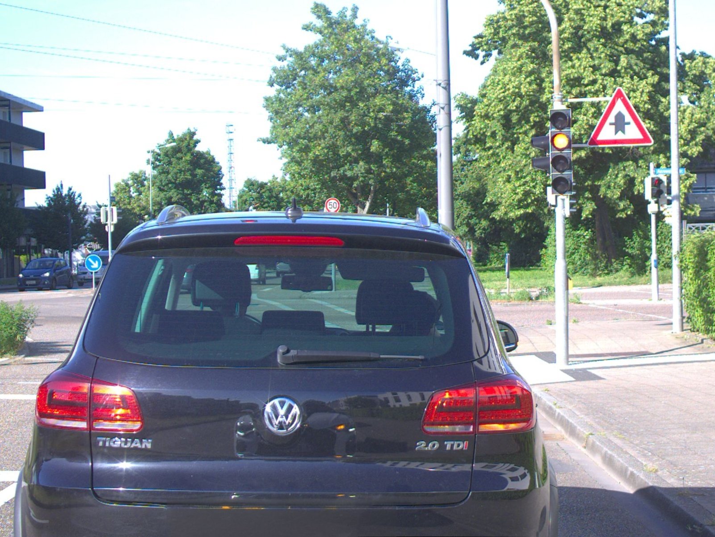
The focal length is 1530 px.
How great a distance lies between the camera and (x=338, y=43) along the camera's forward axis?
6872 centimetres

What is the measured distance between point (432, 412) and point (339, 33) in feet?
211

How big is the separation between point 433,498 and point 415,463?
0.13 m

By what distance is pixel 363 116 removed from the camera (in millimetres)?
65963

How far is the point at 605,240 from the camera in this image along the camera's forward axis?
5618cm

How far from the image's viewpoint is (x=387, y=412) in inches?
183

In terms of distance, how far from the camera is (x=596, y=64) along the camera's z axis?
48.6 metres

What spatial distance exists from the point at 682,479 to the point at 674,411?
150 inches

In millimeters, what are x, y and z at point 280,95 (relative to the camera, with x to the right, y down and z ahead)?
(-3600, -8055, 71713)

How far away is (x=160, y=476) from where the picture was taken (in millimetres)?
4700

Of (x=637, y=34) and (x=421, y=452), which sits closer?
(x=421, y=452)

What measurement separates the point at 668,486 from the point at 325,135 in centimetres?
5884

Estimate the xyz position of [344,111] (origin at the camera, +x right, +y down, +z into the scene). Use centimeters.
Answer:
(-56, -673, 6615)

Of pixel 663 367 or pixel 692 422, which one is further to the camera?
pixel 663 367

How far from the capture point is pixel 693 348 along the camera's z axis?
21.5 meters

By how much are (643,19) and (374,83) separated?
751 inches

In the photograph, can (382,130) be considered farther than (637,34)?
Yes

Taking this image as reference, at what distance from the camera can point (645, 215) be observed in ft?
174

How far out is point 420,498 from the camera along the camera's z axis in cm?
470

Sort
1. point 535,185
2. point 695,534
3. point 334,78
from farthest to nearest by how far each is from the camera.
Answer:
point 334,78 > point 535,185 > point 695,534

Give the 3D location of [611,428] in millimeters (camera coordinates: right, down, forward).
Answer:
(2063, 1297, 12435)

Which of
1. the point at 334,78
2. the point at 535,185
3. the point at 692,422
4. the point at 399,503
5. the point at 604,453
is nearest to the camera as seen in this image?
the point at 399,503

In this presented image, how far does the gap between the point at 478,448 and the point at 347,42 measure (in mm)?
62528
